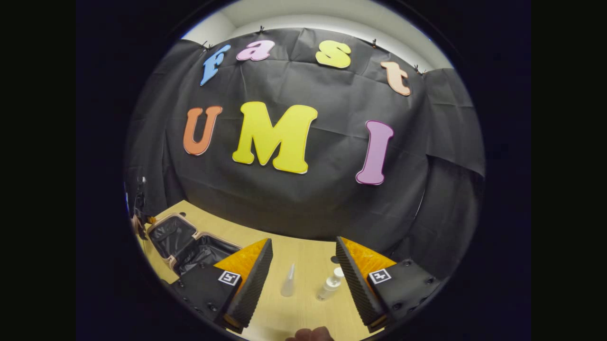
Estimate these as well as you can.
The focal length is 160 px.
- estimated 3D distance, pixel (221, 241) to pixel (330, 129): 71.7 centimetres
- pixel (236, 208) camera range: 79.9 centimetres
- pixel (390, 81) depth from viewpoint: 54.2 centimetres
